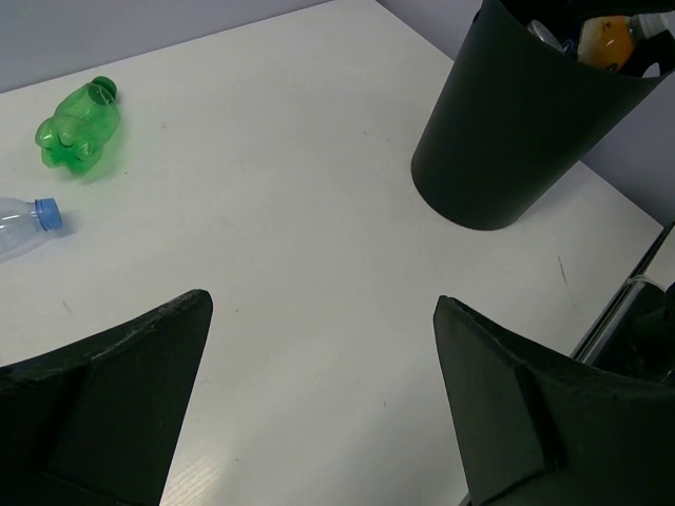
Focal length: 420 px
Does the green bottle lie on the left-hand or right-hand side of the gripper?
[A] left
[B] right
[A]
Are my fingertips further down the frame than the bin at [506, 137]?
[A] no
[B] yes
[B]
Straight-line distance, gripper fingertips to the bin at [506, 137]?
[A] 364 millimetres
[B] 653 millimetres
[A]
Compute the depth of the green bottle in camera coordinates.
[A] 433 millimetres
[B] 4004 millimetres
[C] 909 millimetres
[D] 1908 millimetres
[A]
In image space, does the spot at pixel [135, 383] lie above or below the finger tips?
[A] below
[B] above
[A]
